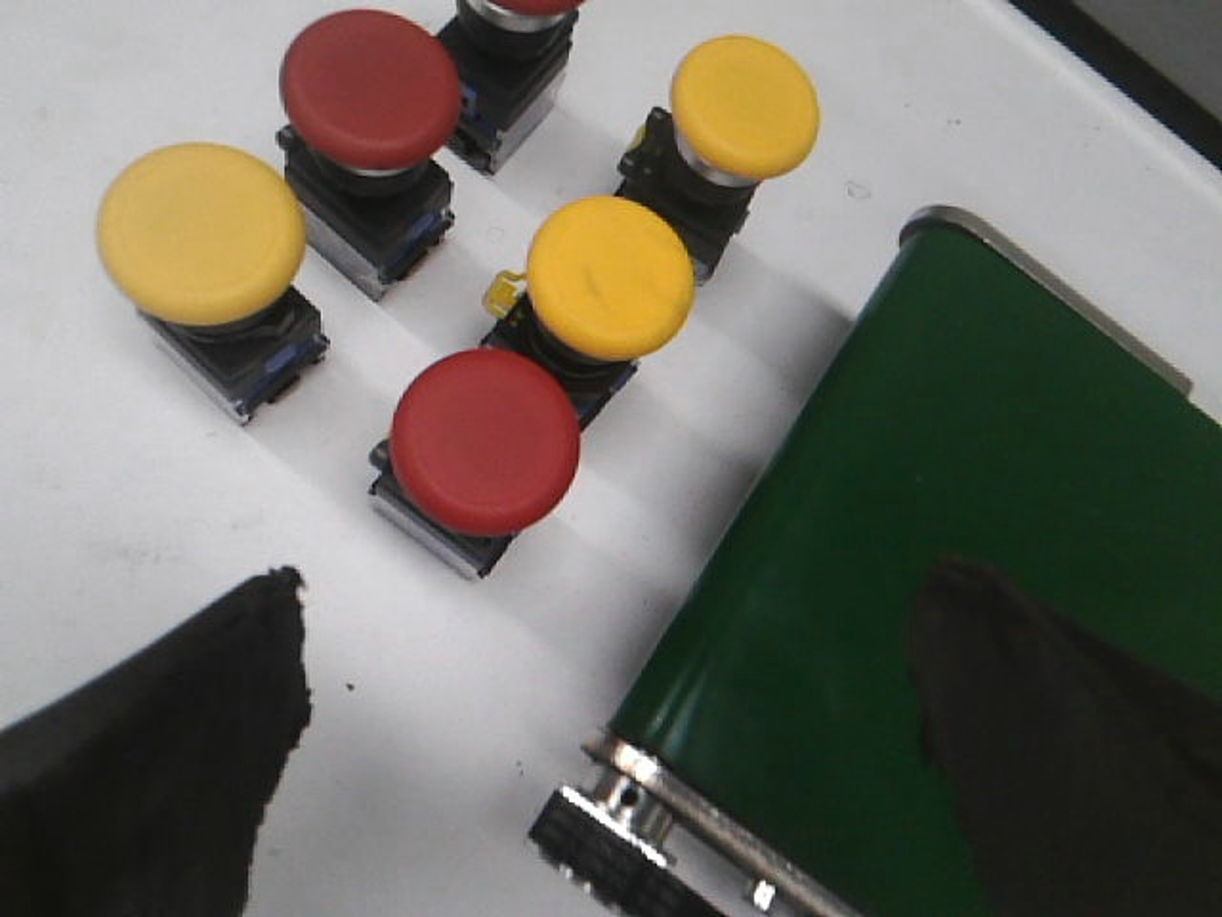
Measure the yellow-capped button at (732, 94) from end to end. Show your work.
Real size ≈ 3.7 cm
Edge pixels: (690, 52), (800, 161)
Size in the image = √((800 - 690)² + (161 - 52)²) = 155 px
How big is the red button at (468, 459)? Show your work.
Real size ≈ 3.8 cm
Edge pixels: (420, 508), (551, 377)
Size in the image = √((551 - 420)² + (508 - 377)²) = 185 px
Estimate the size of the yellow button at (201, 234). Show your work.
Real size ≈ 3.8 cm
Edge pixels: (201, 144), (201, 325)
Size in the image = 325 - 144 = 181 px
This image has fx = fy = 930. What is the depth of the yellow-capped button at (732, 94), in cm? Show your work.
Distance from the camera = focal length · real size / size in the image = 930 · 3.7 / 155 = 22.2 cm
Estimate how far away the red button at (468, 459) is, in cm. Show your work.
Distance from the camera = focal length · real size / size in the image = 930 · 3.8 / 185 = 19.1 cm
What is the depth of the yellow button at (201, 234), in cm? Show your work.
Distance from the camera = focal length · real size / size in the image = 930 · 3.8 / 181 = 19.5 cm
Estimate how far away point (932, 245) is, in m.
0.239
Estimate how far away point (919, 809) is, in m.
0.194
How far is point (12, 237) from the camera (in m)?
0.247
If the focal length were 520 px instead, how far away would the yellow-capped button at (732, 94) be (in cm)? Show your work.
Distance from the camera = focal length · real size / size in the image = 520 · 3.7 / 155 = 12.4 cm
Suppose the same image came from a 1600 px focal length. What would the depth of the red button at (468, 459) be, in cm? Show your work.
Distance from the camera = focal length · real size / size in the image = 1600 · 3.8 / 185 = 32.9 cm
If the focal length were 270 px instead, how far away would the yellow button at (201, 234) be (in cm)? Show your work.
Distance from the camera = focal length · real size / size in the image = 270 · 3.8 / 181 = 5.7 cm
